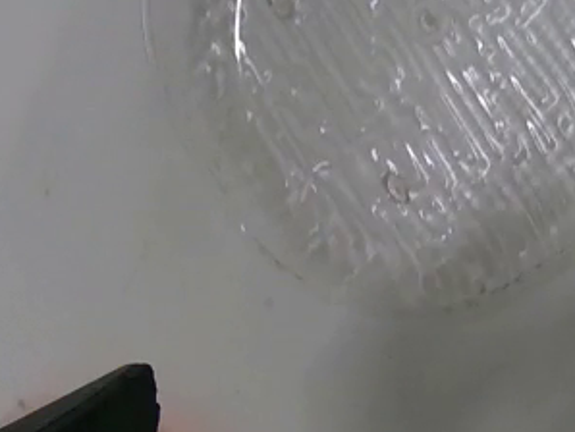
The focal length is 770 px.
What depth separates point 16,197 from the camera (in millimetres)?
287

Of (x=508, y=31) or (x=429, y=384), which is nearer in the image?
(x=508, y=31)

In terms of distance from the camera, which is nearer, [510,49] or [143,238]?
[510,49]

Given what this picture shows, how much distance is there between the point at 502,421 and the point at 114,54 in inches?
6.58

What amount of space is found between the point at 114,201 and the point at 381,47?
0.107 m

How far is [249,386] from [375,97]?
101mm

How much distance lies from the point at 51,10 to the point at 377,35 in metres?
0.117

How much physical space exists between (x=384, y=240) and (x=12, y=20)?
15.2 cm

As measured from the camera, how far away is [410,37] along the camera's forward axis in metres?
0.210

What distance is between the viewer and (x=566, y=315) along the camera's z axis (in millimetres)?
197

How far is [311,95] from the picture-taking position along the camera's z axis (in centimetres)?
22.7

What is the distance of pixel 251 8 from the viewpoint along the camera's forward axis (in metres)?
0.233

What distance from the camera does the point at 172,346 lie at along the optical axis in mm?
262

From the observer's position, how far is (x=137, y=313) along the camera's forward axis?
0.267 meters

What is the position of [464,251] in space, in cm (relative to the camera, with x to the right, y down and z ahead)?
(4.9, 1.0, 20.9)

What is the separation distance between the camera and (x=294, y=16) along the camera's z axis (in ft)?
0.743

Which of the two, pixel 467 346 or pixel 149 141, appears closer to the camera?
pixel 467 346

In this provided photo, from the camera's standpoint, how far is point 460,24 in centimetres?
20.3

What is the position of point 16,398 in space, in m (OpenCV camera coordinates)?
(-0.102, 0.070, 0.301)

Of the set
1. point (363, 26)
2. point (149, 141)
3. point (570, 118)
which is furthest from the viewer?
point (149, 141)

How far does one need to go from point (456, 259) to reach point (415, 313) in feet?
0.067

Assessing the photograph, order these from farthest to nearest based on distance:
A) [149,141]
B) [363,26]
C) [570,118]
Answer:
[149,141], [363,26], [570,118]

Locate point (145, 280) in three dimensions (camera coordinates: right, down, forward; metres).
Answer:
(-0.047, 0.022, 0.264)
